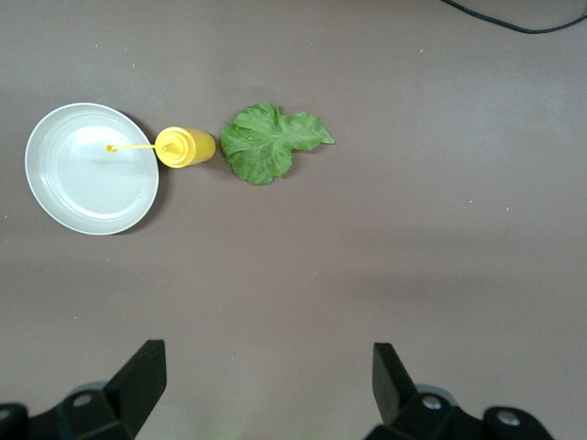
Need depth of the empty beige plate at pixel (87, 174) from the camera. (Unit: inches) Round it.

22 inches

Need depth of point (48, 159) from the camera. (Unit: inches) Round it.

21 inches

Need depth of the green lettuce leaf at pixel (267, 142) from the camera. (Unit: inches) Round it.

21 inches

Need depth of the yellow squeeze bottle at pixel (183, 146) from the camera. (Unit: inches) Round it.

16 inches

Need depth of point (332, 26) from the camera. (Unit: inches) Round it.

21 inches

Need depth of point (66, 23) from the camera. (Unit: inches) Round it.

20 inches

